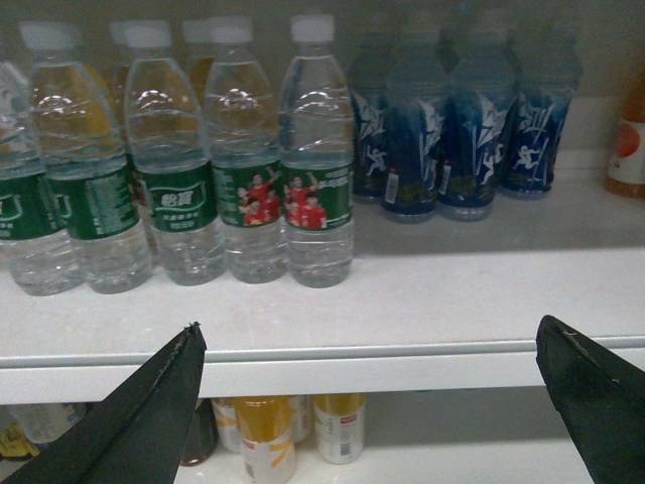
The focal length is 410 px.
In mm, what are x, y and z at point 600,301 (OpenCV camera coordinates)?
(236, 42, 356)

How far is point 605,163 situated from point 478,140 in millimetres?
276

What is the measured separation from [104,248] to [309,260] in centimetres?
17.9

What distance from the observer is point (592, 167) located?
1.944ft

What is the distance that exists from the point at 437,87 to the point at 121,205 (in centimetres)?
33.0

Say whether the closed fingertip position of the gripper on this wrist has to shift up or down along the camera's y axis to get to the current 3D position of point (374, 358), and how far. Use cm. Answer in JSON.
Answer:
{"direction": "down", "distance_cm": 5.8}

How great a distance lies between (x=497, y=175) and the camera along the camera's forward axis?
484mm

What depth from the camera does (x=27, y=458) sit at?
578 mm

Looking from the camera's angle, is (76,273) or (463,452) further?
(463,452)

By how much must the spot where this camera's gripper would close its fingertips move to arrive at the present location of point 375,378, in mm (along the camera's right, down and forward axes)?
(25, 75, 217)

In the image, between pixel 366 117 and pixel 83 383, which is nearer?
pixel 83 383

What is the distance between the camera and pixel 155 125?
31.4 cm

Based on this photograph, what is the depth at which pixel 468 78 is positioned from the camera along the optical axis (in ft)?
1.40

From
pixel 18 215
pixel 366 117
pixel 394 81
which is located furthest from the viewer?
pixel 366 117

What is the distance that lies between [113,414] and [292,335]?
0.854 feet

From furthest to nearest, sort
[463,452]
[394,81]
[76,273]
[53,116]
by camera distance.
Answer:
[463,452] → [394,81] → [76,273] → [53,116]

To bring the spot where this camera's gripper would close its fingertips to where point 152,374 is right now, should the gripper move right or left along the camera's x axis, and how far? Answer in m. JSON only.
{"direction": "left", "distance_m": 0.044}

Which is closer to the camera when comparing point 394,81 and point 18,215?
point 18,215

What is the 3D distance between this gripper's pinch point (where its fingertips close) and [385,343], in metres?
0.22

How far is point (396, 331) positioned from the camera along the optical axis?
1.079ft

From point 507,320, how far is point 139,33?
0.36 metres

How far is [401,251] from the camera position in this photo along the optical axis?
44.1 centimetres

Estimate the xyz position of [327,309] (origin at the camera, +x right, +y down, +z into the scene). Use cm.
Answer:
(-0.4, 4.8, 35.5)

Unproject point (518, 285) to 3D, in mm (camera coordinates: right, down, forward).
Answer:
(174, 30, 380)

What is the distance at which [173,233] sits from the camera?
355mm

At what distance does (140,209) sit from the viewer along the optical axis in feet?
1.23

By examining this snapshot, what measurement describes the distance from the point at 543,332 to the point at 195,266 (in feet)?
1.09
